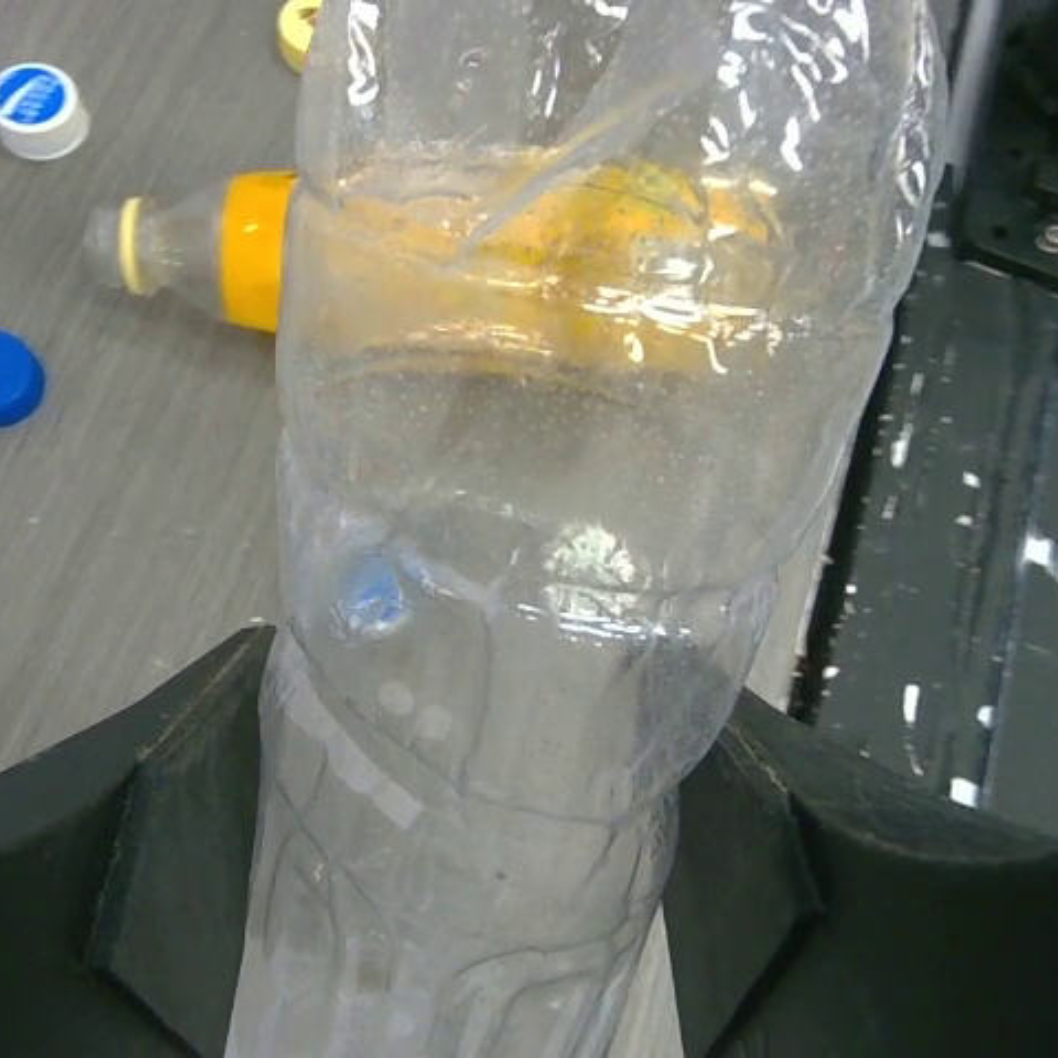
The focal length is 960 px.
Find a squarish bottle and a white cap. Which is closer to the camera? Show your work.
Squarish bottle: pixel (609, 219), depth ≈ 7.7 cm
White cap: pixel (38, 111), depth ≈ 32.8 cm
Compare the depths: 7.7 < 32.8
Closer to the camera: squarish bottle
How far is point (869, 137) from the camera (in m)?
0.076
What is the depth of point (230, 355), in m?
0.328
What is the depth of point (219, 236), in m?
0.290
